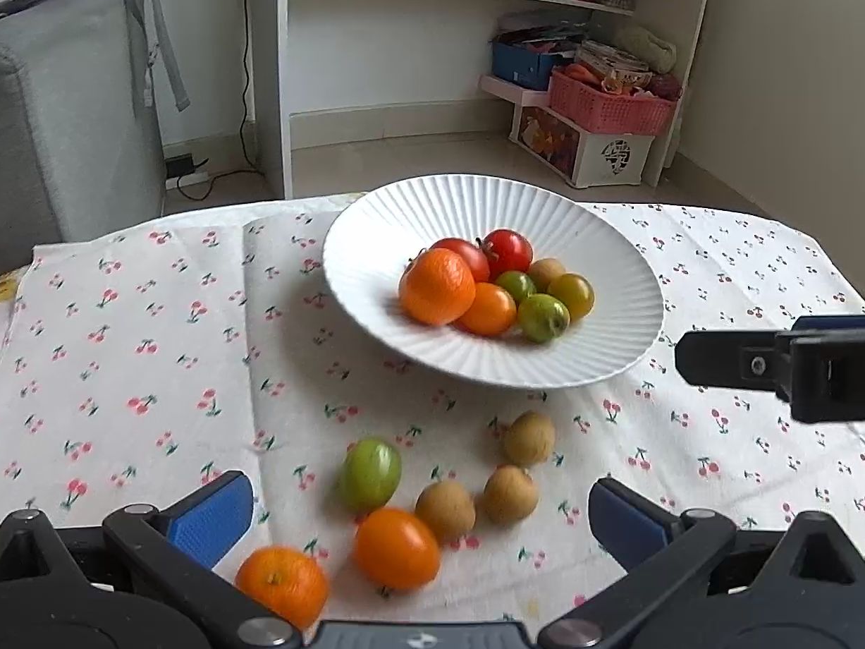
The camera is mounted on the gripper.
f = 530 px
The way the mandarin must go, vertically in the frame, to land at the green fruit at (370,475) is up.
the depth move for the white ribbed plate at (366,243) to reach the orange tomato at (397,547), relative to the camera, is closer
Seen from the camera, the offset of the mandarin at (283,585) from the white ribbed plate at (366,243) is 2 centimetres left, 16 centimetres down and 14 centimetres back.
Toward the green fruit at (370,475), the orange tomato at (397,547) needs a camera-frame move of 1 centimetre left, 2 centimetres up and 3 centimetres forward.
